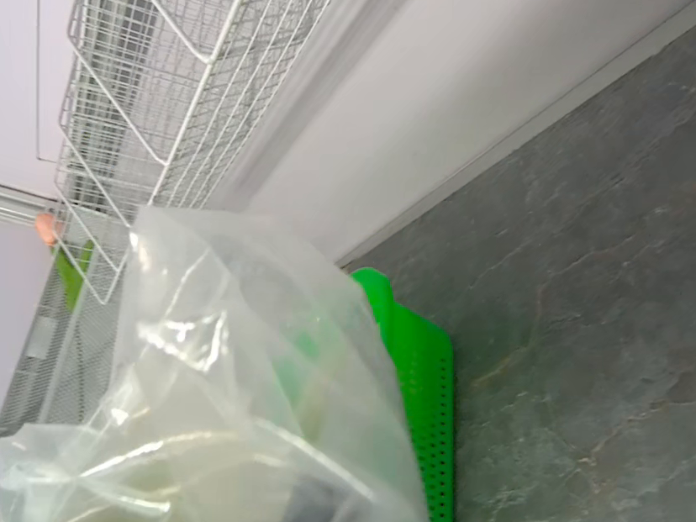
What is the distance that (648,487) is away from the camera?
0.355 meters

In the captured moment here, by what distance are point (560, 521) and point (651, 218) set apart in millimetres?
197

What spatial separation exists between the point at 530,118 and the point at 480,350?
0.689 feet

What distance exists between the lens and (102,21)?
440 millimetres

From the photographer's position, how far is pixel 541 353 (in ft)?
1.475

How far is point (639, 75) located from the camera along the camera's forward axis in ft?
1.370

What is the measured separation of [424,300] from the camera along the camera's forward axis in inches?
24.04

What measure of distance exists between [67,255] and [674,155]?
0.723 m

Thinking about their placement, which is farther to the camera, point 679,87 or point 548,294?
point 548,294

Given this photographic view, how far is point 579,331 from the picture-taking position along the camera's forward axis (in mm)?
421

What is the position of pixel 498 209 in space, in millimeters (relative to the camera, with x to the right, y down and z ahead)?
(139, -48, 533)

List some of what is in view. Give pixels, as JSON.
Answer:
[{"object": "clear zip-top bag", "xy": [213, 446]}]

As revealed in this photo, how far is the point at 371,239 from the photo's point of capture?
77.0cm

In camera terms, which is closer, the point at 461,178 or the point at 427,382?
the point at 427,382

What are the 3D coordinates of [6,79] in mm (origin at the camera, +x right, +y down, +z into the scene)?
(-354, -176, 552)

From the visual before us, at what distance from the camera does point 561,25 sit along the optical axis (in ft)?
1.436

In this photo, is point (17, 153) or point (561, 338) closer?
point (561, 338)

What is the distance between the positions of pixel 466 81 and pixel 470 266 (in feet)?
0.537
